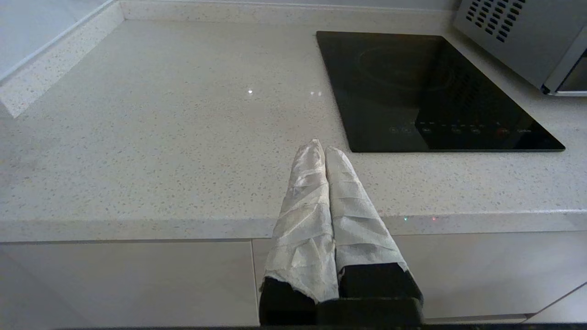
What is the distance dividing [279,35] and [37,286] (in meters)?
0.632

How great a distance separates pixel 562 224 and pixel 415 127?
0.212 meters

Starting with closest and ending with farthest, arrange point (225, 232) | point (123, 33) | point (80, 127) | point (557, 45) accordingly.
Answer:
1. point (225, 232)
2. point (80, 127)
3. point (557, 45)
4. point (123, 33)

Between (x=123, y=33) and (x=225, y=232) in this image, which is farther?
(x=123, y=33)

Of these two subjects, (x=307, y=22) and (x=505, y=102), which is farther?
(x=307, y=22)

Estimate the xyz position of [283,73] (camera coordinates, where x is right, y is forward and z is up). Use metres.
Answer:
(-0.019, 0.561, 0.177)

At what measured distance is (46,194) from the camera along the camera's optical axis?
33.2 cm

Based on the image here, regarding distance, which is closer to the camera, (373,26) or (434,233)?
(434,233)

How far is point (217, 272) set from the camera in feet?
1.242

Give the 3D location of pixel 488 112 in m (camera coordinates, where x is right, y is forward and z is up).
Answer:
(0.319, 0.491, 0.092)

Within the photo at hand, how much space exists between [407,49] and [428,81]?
0.148 m

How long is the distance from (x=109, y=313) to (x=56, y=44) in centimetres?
45.0

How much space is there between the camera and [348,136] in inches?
16.72

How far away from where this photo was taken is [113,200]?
1.082ft

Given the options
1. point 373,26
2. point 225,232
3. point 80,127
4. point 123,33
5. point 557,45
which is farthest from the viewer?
point 373,26

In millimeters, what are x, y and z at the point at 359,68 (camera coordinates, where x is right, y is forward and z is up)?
(128, 587, 195)

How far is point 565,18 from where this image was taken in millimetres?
478

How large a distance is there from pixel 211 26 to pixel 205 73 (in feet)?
0.811

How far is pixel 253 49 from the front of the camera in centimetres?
63.6

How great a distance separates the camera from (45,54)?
0.482 metres

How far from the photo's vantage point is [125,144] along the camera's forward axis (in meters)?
0.395

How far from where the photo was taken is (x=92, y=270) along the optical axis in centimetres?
36.0

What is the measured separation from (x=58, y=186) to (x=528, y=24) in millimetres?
775
